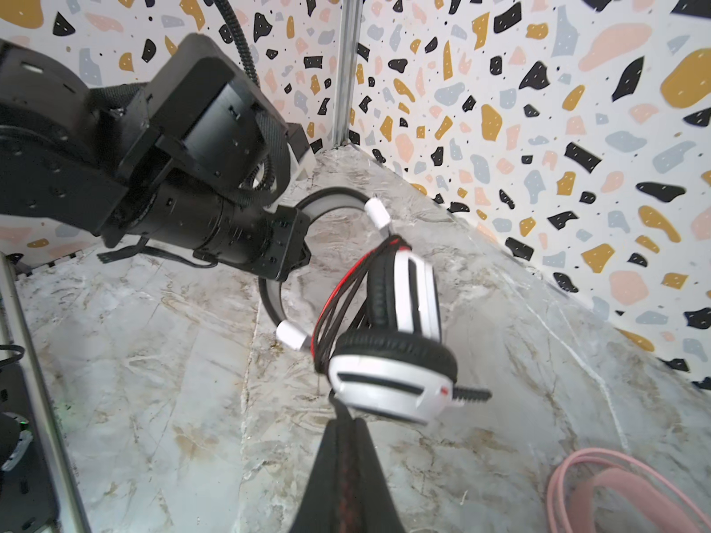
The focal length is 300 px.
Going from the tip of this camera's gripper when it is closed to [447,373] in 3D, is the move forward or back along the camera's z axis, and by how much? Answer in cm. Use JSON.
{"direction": "forward", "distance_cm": 12.2}

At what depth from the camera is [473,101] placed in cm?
57.0

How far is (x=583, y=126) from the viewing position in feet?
1.559

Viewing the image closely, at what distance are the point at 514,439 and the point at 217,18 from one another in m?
0.759

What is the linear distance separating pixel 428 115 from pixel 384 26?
19.3cm

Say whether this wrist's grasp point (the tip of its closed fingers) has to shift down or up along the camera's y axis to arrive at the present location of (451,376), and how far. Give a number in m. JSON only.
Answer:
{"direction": "down", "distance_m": 0.025}

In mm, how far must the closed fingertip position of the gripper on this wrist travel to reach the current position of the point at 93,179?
163

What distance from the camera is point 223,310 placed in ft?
1.493

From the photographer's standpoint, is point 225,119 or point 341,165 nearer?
point 225,119

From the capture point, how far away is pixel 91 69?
426 mm

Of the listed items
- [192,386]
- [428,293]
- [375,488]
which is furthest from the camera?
[192,386]

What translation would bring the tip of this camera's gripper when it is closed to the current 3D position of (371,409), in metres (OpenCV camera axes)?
(0.015, 0.047, 0.122)

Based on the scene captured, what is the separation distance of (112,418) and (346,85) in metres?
0.760

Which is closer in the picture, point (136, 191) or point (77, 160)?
point (77, 160)

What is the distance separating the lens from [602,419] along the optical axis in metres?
0.435

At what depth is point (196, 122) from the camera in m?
0.164

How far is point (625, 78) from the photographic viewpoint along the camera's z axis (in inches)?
16.55

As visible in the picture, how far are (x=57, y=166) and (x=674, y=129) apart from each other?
63.9 centimetres

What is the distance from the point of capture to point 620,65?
41.8 centimetres

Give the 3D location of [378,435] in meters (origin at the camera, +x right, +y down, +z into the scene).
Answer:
(0.028, 0.199, 0.380)

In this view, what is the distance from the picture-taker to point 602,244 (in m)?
0.528

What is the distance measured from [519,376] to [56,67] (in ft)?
1.863

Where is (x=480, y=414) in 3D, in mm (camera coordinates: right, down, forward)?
(169, 189, 414)

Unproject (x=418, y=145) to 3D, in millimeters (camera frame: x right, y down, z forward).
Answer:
(145, -262, 693)

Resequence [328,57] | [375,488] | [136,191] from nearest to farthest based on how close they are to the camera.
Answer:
[375,488], [136,191], [328,57]

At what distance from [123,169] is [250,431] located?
31.3 cm

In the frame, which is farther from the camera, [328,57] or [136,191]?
[328,57]
